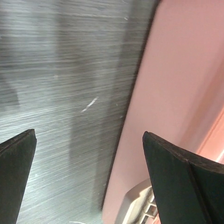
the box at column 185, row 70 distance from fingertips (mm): 100
